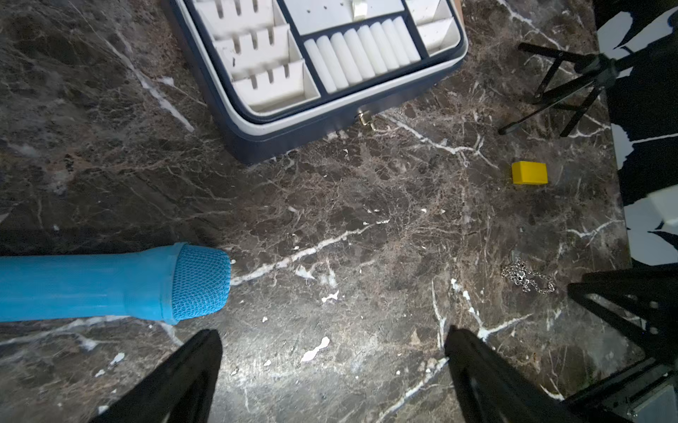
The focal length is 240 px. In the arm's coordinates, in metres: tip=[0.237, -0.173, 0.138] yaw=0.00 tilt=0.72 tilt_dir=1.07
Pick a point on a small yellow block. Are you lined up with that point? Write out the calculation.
Small yellow block: pixel (528, 171)
Going straight down, the gripper lands at: (278, 286)
Error right in the image ≈ 0.348 m
Error up in the image ≈ 0.131 m
Image right, in the arm's axes = (cos(yaw), sin(yaw)) = (cos(0.00), sin(0.00)) = (1.000, 0.000)
Image up, in the arm's axes = (-sin(yaw), cos(yaw)) = (0.000, 1.000)
Move = error right × image right + error up × image up = 0.348 × (1.000, 0.000) + 0.131 × (0.000, 1.000) = (0.348, 0.131) m
Goal = tip + move = (0.237, -0.173) + (0.348, 0.131) = (0.585, -0.042) m
Length of the move = √(0.348² + 0.131²) = 0.372 m
Lined up (within 0.02 m)? 0.372 ≥ 0.02, so no
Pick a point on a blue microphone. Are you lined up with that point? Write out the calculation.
Blue microphone: pixel (170, 284)
Going straight down, the gripper lands at: (278, 286)
Error right in the image ≈ -0.072 m
Error up in the image ≈ 0.013 m
Image right, in the arm's axes = (cos(yaw), sin(yaw)) = (cos(0.00), sin(0.00)) = (1.000, 0.000)
Image up, in the arm's axes = (-sin(yaw), cos(yaw)) = (0.000, 1.000)
Move = error right × image right + error up × image up = -0.072 × (1.000, 0.000) + 0.013 × (0.000, 1.000) = (-0.072, 0.013) m
Goal = tip + move = (0.237, -0.173) + (-0.072, 0.013) = (0.165, -0.160) m
Length of the move = √((-0.072)² + 0.013²) = 0.073 m
Lined up (within 0.02 m)? 0.073 ≥ 0.02, so no
